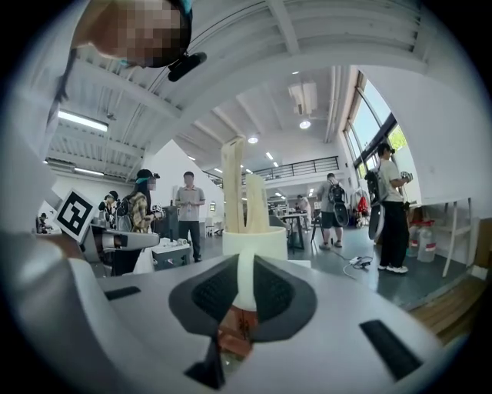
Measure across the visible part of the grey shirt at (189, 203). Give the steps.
Actual span ≈ 57.2 cm
Endpoints: (189, 220), (190, 188)
Apparent span = sqrt((190 - 189)^2 + (220 - 188)^2) = 32 px
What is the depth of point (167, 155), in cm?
328.1
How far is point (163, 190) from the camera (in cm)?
293.2
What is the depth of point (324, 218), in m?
2.210
